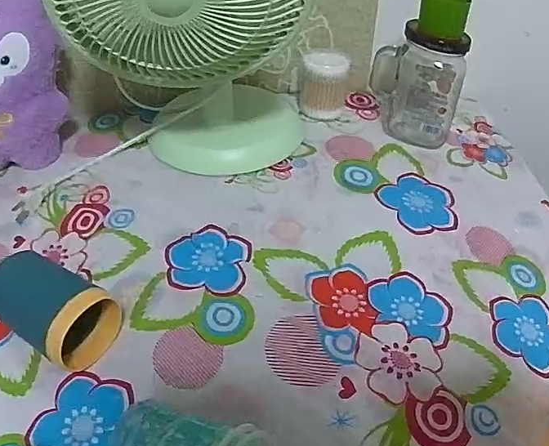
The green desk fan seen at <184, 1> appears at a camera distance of 35.2 cm.
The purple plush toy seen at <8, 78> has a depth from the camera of 47.9 cm.
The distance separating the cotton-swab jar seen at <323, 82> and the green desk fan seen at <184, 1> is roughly 25.6 cm.
